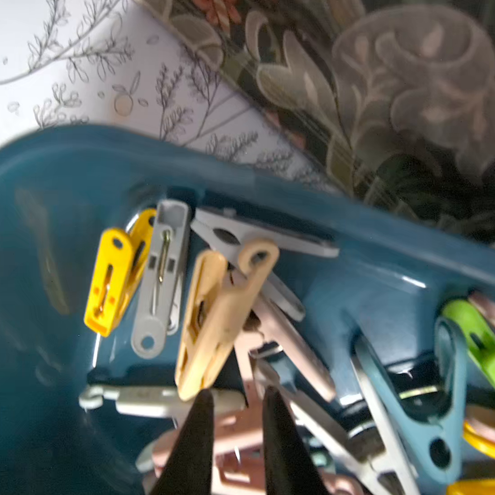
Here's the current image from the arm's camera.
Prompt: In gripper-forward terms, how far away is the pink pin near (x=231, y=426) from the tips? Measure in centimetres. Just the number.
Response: 1.0

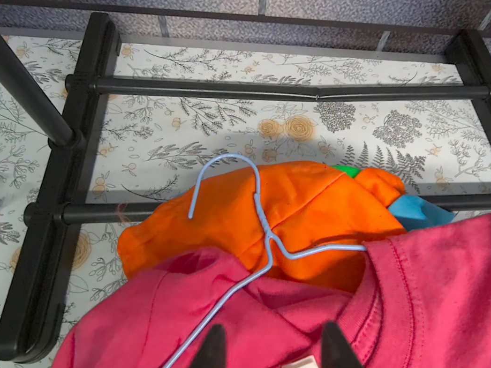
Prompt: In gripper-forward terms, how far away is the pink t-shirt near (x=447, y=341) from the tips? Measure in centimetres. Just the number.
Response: 6.8

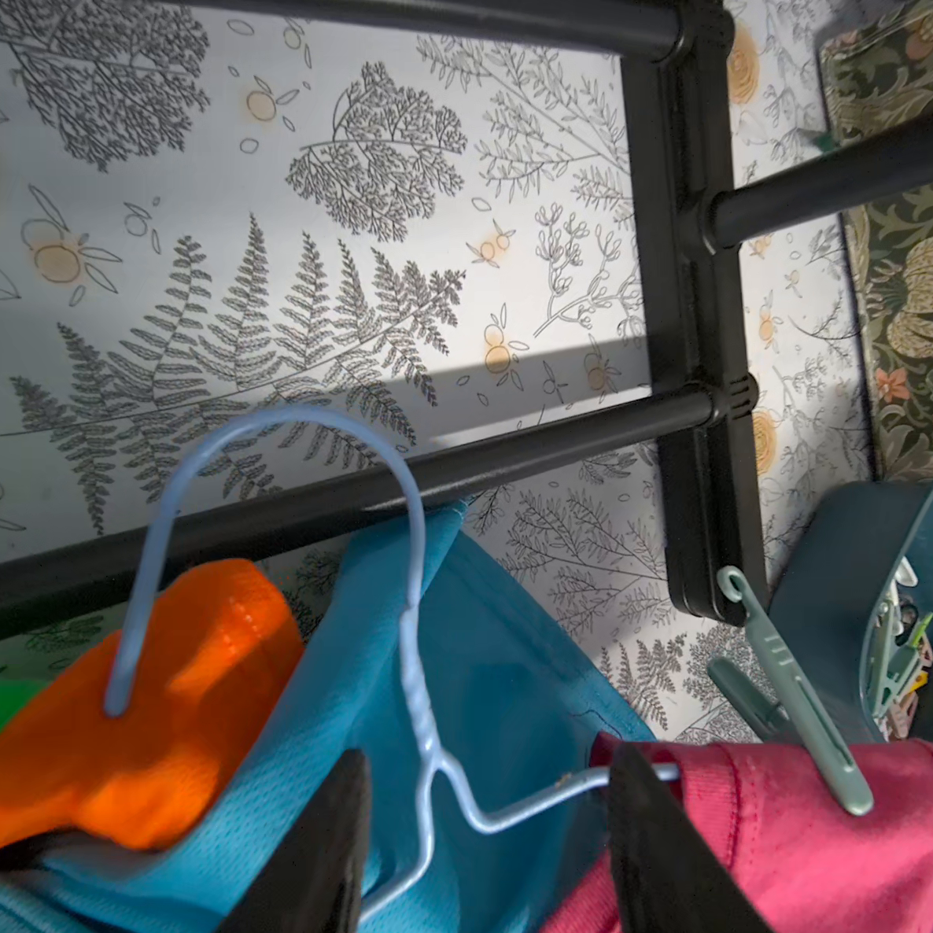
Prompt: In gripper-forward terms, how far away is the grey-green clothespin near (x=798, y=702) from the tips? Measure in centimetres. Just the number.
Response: 6.3

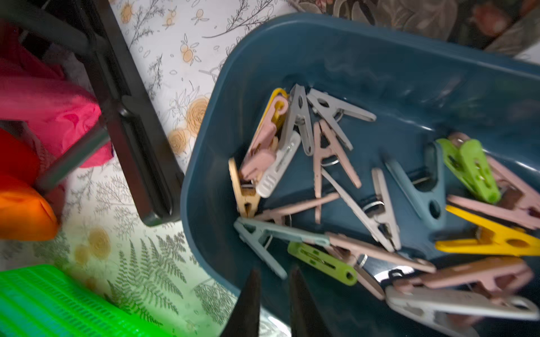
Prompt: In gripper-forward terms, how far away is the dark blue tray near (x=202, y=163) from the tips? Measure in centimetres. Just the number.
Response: 5.8

